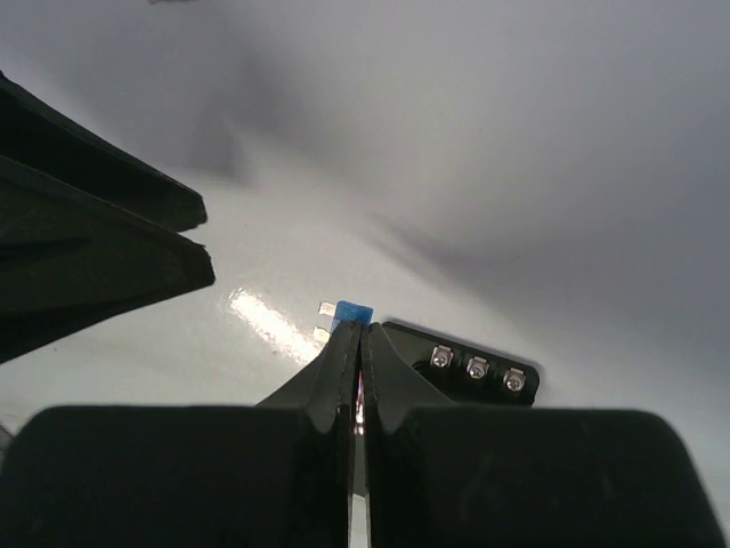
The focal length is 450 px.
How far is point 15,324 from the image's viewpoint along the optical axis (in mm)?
116

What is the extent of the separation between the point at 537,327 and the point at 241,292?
0.137 metres

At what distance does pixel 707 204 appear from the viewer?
160 millimetres

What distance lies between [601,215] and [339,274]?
0.361 feet

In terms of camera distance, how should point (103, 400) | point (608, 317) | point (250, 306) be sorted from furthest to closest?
point (103, 400) > point (250, 306) > point (608, 317)

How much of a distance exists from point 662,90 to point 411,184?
0.315ft

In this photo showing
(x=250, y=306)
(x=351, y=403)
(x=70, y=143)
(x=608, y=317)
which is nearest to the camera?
(x=351, y=403)

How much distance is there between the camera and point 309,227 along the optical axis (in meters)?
0.204

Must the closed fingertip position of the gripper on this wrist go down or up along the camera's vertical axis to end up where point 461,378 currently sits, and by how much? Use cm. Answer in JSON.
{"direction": "down", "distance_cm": 2.4}

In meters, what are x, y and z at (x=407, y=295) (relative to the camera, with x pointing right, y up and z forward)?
(0.017, -0.008, 0.196)

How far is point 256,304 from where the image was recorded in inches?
8.59

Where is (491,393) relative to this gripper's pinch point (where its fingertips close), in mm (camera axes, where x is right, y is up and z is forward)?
(56, -29, 33)

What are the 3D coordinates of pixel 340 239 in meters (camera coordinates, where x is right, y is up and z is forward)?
(-0.012, 0.017, 0.200)

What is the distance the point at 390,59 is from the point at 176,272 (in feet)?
0.393

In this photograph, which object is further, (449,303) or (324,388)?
(449,303)

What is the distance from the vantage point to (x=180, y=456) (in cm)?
3.1

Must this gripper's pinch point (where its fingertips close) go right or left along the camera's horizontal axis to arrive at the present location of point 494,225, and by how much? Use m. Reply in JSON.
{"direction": "right", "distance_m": 0.057}

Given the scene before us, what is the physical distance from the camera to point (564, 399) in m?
0.186

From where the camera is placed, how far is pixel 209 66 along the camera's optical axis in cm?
20.4

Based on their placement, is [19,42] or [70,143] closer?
[70,143]

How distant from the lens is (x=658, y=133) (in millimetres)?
161

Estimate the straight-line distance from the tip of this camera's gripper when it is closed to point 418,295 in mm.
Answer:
55

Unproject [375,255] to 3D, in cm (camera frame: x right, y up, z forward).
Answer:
(0.3, 1.0, 19.7)

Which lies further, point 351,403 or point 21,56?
point 21,56

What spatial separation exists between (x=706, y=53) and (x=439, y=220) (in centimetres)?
10.8

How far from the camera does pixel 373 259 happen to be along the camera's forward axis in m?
0.198

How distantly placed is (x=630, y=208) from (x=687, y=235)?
0.022m
